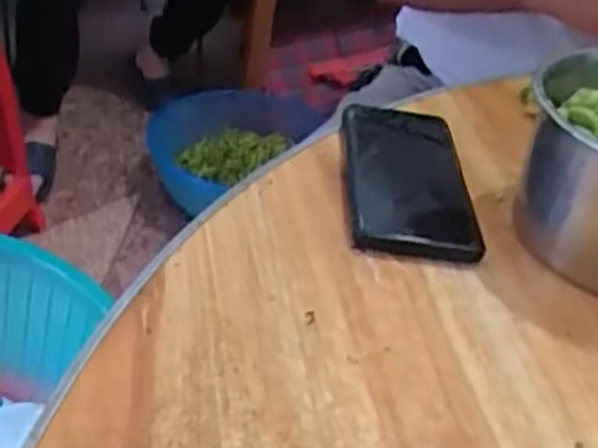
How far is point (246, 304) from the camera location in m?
0.417

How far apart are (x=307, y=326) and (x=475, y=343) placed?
0.087m

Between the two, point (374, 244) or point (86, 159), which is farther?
point (86, 159)

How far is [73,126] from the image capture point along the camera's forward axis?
1901mm

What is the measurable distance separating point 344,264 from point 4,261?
1.042 feet

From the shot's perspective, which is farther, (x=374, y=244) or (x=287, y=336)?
(x=374, y=244)

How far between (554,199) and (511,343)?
4.03 inches

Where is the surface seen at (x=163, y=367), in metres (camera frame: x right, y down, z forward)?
(-0.064, 0.067, 0.375)

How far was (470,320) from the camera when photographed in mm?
434

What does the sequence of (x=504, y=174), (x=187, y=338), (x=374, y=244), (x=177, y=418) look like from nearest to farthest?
(x=177, y=418), (x=187, y=338), (x=374, y=244), (x=504, y=174)

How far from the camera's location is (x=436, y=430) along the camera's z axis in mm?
373

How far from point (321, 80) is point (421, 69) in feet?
3.010

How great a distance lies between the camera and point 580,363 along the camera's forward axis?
0.419 m

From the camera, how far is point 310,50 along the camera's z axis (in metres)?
1.936

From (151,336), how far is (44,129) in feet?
4.724

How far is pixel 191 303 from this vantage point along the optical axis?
1.353 feet

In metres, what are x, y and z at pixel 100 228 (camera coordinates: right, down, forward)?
(-0.401, 0.010, 1.596)

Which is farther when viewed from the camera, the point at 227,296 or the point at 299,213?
the point at 299,213

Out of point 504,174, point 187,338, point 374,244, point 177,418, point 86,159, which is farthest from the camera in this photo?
point 86,159

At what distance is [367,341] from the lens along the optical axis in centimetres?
40.8

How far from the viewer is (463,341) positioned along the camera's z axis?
1.382 feet

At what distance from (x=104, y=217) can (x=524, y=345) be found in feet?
4.209

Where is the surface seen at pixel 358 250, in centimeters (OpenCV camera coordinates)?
(3.3, 1.5, 45.8)
